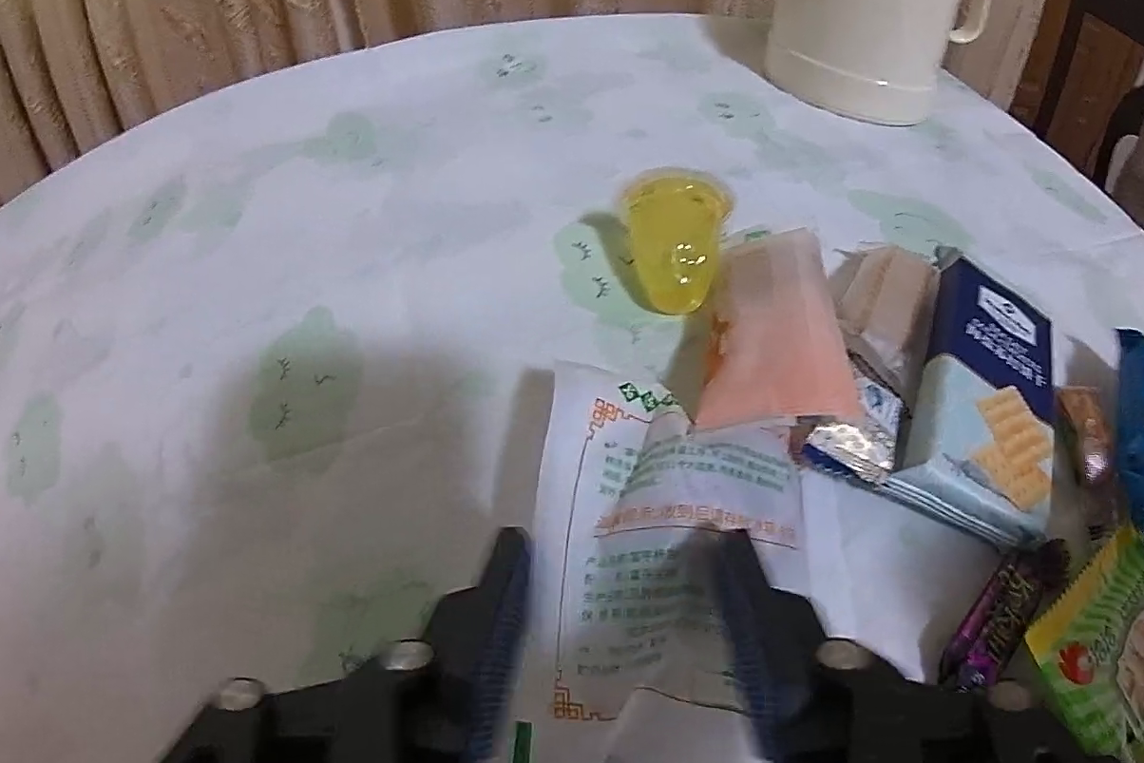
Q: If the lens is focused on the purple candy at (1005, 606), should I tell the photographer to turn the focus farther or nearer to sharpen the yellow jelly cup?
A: Farther
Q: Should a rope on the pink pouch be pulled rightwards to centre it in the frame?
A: No
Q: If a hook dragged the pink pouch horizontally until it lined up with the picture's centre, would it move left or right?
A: Left
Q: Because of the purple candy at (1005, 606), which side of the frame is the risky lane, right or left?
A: Right
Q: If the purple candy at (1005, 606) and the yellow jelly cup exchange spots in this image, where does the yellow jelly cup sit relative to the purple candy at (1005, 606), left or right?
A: Right
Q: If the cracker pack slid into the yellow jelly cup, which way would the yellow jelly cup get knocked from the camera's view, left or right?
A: Left
